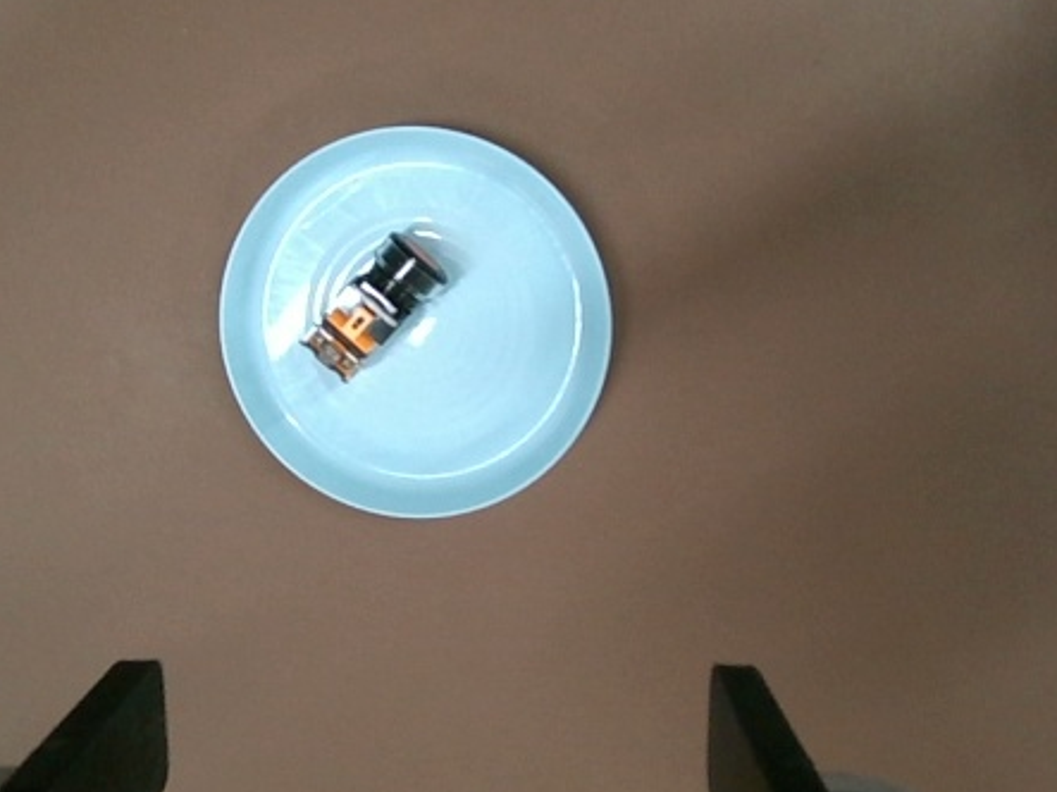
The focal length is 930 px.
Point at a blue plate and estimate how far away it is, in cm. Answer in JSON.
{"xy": [480, 392], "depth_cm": 45.0}
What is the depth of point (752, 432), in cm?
45.1
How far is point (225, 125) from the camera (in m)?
0.440
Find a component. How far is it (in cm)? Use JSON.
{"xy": [371, 308], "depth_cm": 41.2}
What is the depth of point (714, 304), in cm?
44.1
